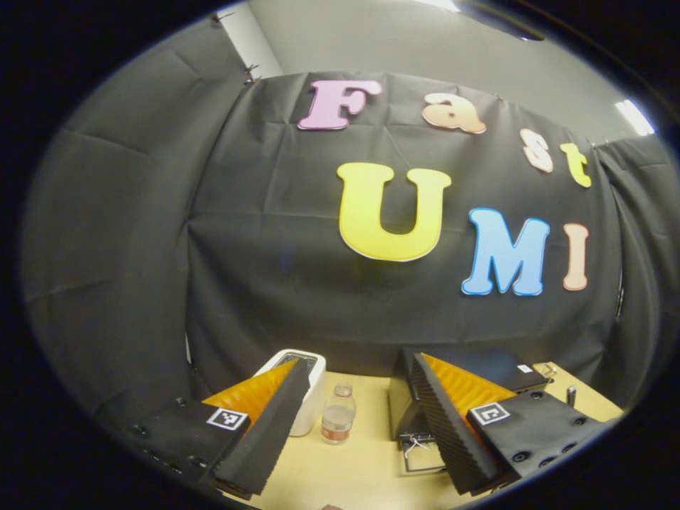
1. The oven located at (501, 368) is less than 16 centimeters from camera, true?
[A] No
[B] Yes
A
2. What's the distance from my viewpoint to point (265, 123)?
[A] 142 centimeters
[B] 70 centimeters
B
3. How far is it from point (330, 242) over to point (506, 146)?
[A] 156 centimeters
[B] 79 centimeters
B
